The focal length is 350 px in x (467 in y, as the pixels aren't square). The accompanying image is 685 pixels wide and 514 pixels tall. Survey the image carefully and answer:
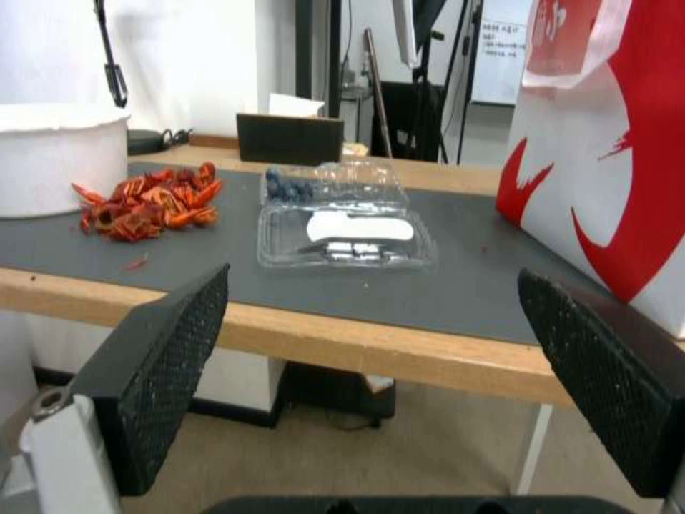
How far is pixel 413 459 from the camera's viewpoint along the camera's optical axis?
1.163 metres

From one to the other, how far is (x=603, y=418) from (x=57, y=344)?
5.613 ft

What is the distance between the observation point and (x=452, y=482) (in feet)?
3.624

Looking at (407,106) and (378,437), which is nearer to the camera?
(378,437)

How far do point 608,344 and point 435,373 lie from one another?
208mm

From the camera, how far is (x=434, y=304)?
0.331 m

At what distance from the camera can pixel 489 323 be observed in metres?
0.308

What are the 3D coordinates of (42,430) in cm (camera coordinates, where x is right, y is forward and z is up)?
(-5.4, 6.2, -2.3)

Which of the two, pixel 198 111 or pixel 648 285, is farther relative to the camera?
pixel 198 111

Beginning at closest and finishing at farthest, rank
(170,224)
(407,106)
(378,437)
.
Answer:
(170,224)
(378,437)
(407,106)

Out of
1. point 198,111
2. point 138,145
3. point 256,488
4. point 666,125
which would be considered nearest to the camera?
point 666,125

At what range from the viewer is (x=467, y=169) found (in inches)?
33.54

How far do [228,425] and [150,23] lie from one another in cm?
97.9

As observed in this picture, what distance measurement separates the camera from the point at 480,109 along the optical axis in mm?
2762

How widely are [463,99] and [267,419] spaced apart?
2.174 metres

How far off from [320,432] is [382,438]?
0.722ft

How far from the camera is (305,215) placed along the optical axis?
16.40 inches

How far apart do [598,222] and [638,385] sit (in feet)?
1.185

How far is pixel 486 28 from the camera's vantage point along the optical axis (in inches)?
90.94

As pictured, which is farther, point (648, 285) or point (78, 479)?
point (648, 285)

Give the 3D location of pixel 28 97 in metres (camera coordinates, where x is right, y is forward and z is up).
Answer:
(-0.891, 0.983, 0.341)

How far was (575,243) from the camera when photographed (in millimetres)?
393

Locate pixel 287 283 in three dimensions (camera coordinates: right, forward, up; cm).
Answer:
(-5.6, 35.2, -2.1)
